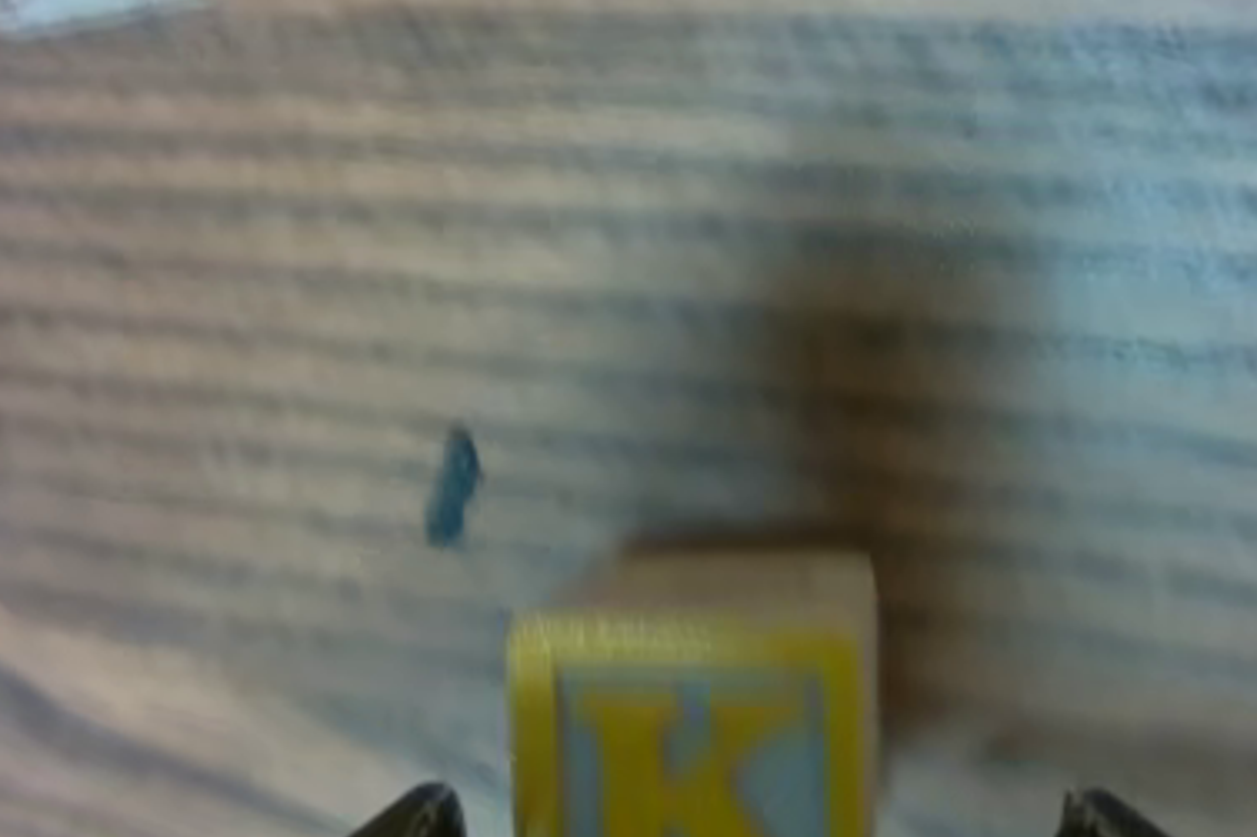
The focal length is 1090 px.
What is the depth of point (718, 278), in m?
0.12
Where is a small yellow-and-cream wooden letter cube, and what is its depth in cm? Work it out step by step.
Pixel: (691, 671)
Opposite edges: (515, 756), (875, 756)
Size in the image = 875 - 515 = 360 px
Actual size ~ 2.9 cm
Depth = focal length * actual size / size in the image = 1090 * 2.9 / 360 = 8.8 cm
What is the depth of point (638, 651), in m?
0.09
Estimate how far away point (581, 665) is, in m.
0.09
